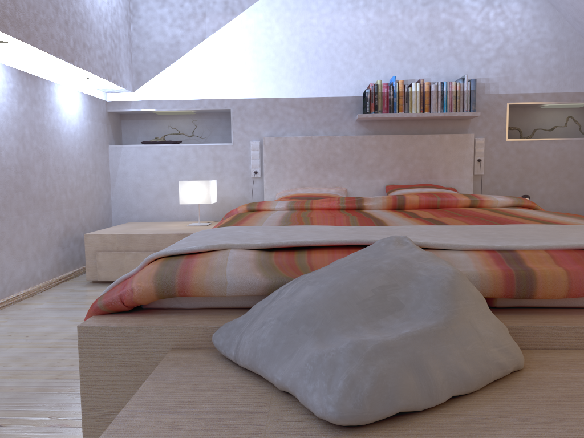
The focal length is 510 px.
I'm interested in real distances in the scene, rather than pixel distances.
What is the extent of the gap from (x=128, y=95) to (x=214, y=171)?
930 millimetres

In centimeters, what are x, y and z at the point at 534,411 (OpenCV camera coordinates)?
(39, 31, 82)

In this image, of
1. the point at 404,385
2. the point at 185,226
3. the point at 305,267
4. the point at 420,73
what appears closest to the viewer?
the point at 404,385

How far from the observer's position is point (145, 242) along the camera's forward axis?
3.25 meters

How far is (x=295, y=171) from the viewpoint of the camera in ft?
13.2

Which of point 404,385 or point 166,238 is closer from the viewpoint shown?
point 404,385

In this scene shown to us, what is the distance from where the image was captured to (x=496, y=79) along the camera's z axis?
3.99 meters

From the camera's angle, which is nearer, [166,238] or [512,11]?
[166,238]

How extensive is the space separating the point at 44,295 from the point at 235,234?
2.01 m

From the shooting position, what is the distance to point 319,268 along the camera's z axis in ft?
4.01

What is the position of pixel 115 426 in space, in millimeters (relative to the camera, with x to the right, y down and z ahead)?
(-275, 323, 789)

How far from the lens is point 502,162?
13.2 feet

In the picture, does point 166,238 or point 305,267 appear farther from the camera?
point 166,238

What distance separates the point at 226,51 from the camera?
4049 millimetres

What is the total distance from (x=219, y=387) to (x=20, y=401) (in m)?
1.00

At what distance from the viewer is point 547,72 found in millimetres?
3967

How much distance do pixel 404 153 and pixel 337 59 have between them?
921 mm

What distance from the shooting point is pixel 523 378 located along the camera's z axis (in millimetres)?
953

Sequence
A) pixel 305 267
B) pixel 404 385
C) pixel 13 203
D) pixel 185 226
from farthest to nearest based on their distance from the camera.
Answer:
pixel 185 226
pixel 13 203
pixel 305 267
pixel 404 385

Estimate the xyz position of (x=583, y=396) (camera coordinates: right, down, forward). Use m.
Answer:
(0.50, 0.31, 0.87)

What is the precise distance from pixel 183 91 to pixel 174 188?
79 cm

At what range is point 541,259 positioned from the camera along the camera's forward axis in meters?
1.26

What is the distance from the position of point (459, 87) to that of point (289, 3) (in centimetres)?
148
